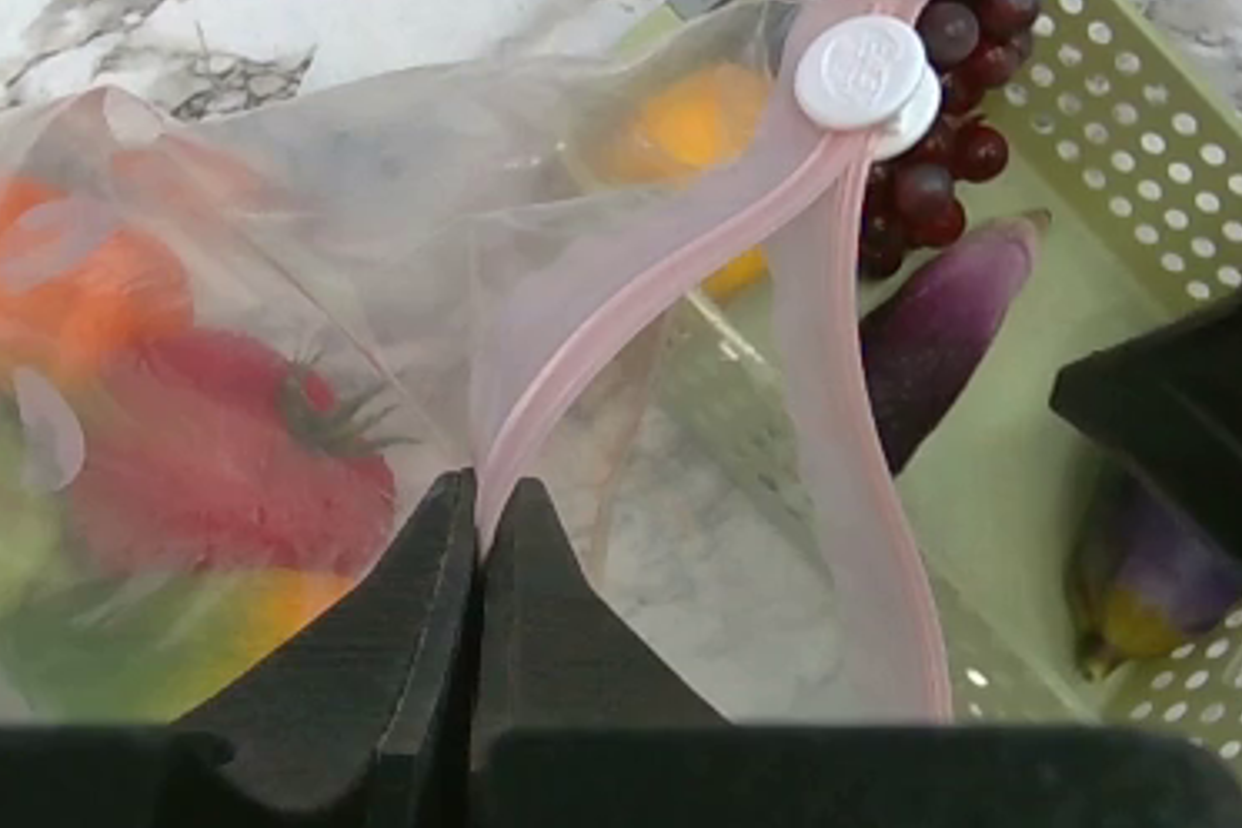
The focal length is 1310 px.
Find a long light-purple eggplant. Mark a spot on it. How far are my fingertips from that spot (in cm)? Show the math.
Where the fingertips would meet: at (492, 506), depth ≈ 14.9 cm
Long light-purple eggplant: at (923, 342), depth ≈ 44.1 cm
Forward = object depth − fingertip depth = 44.1 − 14.9 = 29.2 cm
Right of the fingertips ≈ 13.2 cm
Down from the fingertips ≈ -1.8 cm
Distance = √(forward² + right² + down²) = √(29.2² + 13.2² + (-1.8)²) = 32.1 cm
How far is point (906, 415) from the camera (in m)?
0.431
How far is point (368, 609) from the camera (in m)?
0.101
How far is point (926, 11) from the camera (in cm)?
43.6
